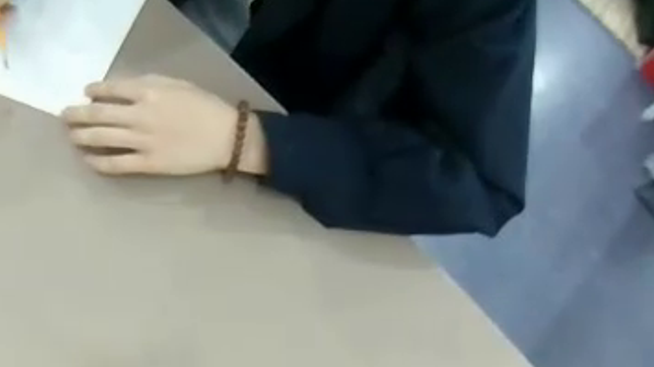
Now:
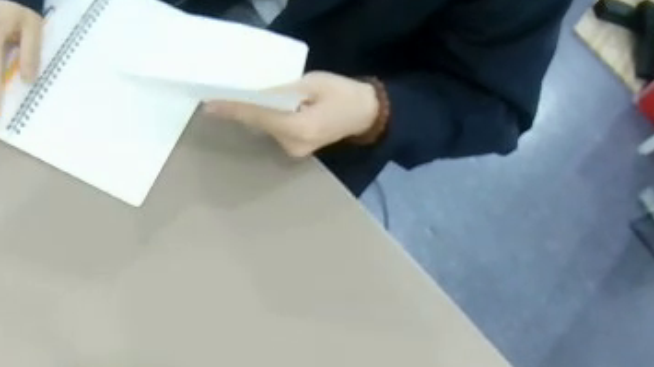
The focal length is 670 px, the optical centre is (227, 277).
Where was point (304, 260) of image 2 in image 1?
[284, 226]
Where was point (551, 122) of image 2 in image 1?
[554, 89]
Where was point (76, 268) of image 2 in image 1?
[49, 239]
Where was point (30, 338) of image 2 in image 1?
[4, 311]
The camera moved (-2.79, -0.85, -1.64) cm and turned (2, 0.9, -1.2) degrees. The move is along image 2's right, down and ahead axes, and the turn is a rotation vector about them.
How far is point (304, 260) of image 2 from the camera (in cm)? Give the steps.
Same point in image 1: (284, 226)
Lens distortion: small
Corrected for the turn = (284, 226) rotated by (-2, -0.9, 1.2) degrees = (274, 251)
Parallax in x = 274 - 304 = -30 px
Pixels from centre = 274 - 227 = 47 px
Depth = (focal length * move right - pixels from centre * move ahead) / parallax = (670 * (-2.79) - 47 * (-1.64)) / (-30) = (-1869.3 - (-77.08)) / (-30) = -1792.22 / (-30) = 59.7 cm
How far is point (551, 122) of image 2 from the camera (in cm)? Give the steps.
Same point in image 1: (554, 89)
Lens distortion: too large to triangulate
Depth: about 176.0 cm
